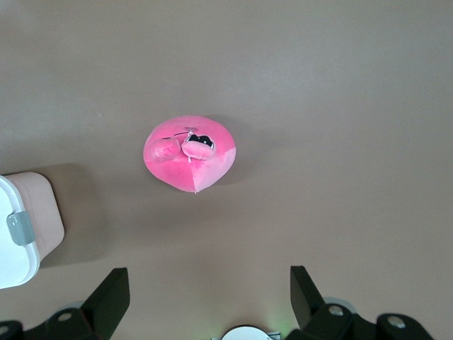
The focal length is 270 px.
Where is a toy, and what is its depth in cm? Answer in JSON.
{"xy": [189, 151], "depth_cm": 46.3}
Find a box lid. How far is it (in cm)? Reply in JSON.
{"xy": [19, 254], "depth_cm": 53.5}
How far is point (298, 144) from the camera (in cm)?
62.7
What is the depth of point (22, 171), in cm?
66.2
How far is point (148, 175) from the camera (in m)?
0.654
